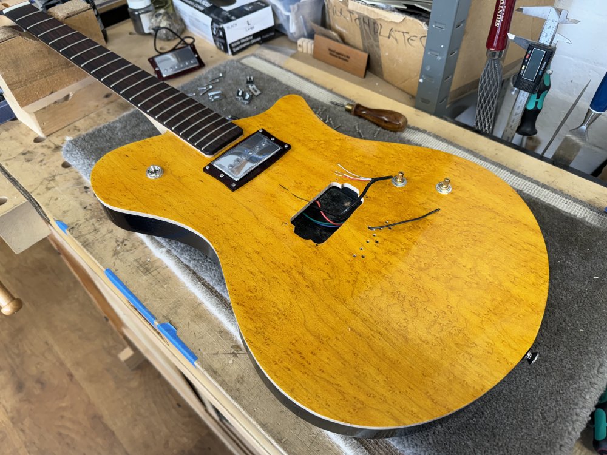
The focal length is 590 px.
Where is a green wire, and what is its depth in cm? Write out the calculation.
Location: (320, 222)
Opposite edges: (301, 214), (338, 227)
Size in the image = √((338 − 301)² + (227 − 214)²) = 39 px
Real size ≈ 4.5 cm
Distance from the camera = focal length × real size ÷ size in the image = 590 × 4.5 ÷ 39 = 68.1 cm
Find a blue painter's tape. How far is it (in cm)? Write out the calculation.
Location: (130, 296)
Opposite edges: (105, 269), (154, 323)
Size in the image = √((154 − 105)² + (323 − 269)²) = 73 px
Real size ≈ 8.7 cm
Distance from the camera = focal length × real size ÷ size in the image = 590 × 8.7 ÷ 73 = 70.3 cm
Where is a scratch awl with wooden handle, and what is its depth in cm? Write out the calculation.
Location: (377, 116)
Opposite edges: (331, 102), (406, 125)
Size in the image = √((406 − 331)² + (125 − 102)²) = 78 px
Real size ≈ 11.6 cm
Distance from the camera = focal length × real size ÷ size in the image = 590 × 11.6 ÷ 78 = 87.7 cm
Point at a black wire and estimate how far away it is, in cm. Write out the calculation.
Location: (354, 201)
Opposite edges: (325, 214), (391, 175)
Size in the image = √((391 − 325)² + (214 − 175)²) = 77 px
Real size ≈ 9.0 cm
Distance from the camera = focal length × real size ÷ size in the image = 590 × 9.0 ÷ 77 = 69.0 cm
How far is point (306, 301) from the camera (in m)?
0.60
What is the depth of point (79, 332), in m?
1.15
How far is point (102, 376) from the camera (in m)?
1.10
